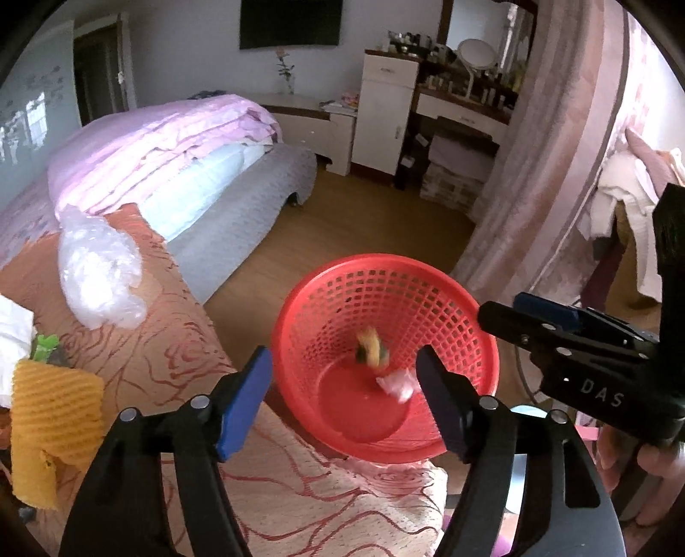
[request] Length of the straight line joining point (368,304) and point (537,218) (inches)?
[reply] 20
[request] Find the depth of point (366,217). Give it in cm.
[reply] 125
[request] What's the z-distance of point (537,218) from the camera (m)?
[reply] 0.49
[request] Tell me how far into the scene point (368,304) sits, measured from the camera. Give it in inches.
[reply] 13
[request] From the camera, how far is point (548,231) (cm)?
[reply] 45
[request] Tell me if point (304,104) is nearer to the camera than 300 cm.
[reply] yes
